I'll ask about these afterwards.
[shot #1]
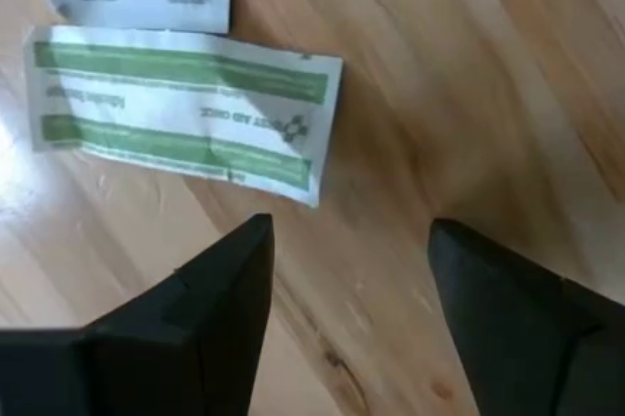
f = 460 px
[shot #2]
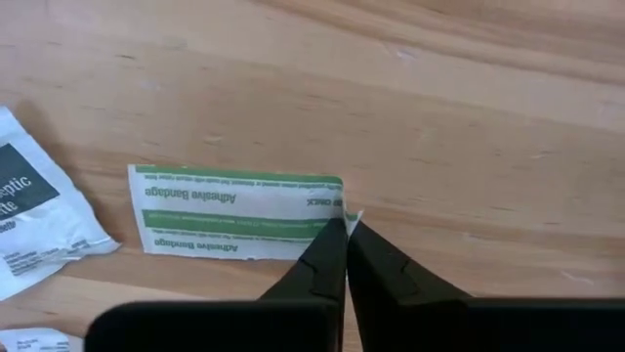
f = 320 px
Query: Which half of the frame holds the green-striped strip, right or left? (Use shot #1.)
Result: left
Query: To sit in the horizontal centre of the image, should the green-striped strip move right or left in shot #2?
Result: right
